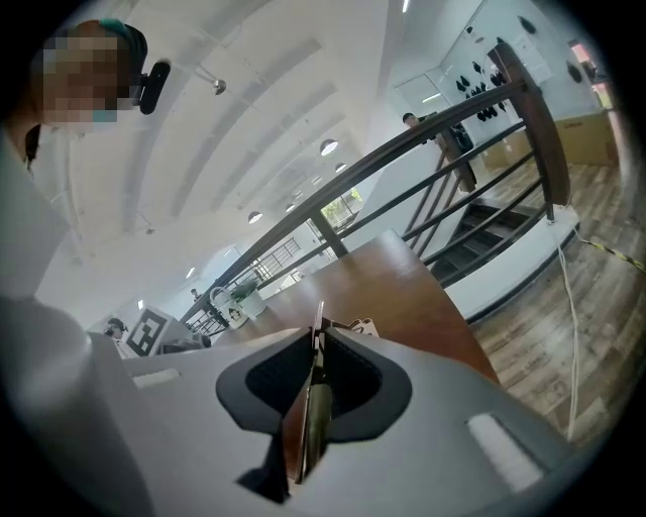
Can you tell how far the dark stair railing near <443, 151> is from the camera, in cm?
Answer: Depth: 147.7cm.
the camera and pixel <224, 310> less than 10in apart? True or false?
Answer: False
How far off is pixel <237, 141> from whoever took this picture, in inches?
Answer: Pixel <237, 141> sits about 113.4in away.
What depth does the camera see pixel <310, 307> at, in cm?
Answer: The camera is 40.3cm from pixel <310, 307>.
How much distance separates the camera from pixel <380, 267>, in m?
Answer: Roughly 0.350m.
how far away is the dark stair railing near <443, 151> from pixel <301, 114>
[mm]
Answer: 3483mm
